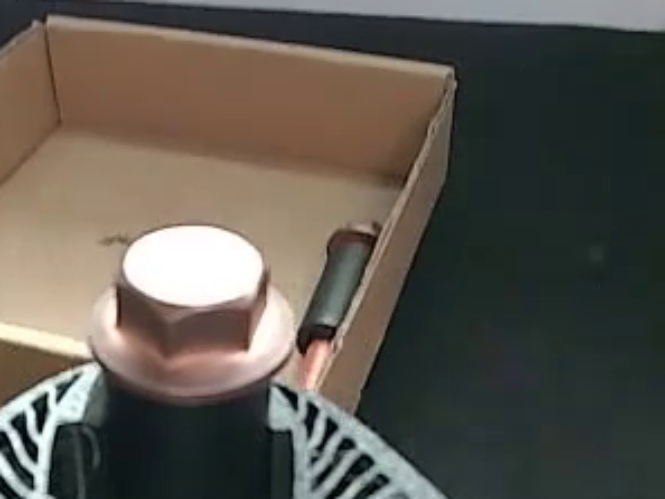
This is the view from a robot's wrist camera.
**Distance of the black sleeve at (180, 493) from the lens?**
Around 11.1 cm.

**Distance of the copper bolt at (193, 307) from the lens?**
Around 9.9 cm.

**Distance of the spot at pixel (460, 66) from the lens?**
Around 43.9 cm.

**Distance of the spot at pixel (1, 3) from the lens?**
Around 49.4 cm.

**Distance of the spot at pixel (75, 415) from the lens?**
Around 11.0 cm.

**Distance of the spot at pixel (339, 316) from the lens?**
Around 27.9 cm.

